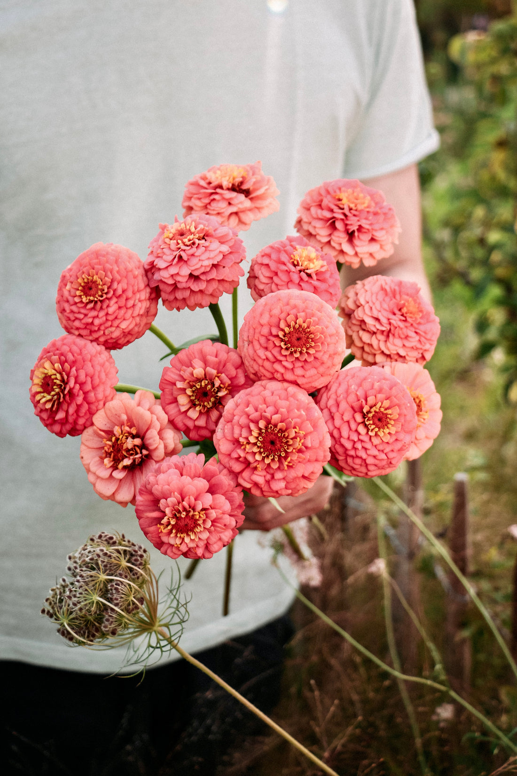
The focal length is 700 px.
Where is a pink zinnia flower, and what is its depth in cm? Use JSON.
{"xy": [125, 445], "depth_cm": 42.1}
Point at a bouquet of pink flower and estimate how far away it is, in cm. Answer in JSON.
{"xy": [250, 379], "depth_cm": 43.8}
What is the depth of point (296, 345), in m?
0.40
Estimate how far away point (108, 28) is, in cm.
63.8
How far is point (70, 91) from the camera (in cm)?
64.2
